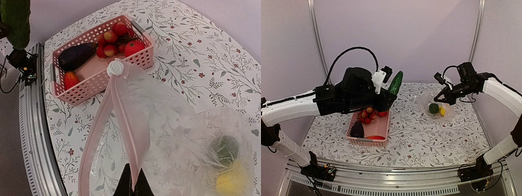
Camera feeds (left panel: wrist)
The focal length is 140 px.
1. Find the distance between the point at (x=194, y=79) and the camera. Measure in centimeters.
Its depth is about 34.8 centimeters.
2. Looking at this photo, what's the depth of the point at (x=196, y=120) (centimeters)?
It's about 29.3 centimeters away.
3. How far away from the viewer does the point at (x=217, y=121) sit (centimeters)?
It's 27.8 centimeters away.
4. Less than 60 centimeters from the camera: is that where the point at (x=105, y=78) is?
yes
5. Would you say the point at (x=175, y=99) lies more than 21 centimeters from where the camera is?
yes
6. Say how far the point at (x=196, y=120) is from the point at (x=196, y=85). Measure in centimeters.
Roughly 9.8 centimeters.
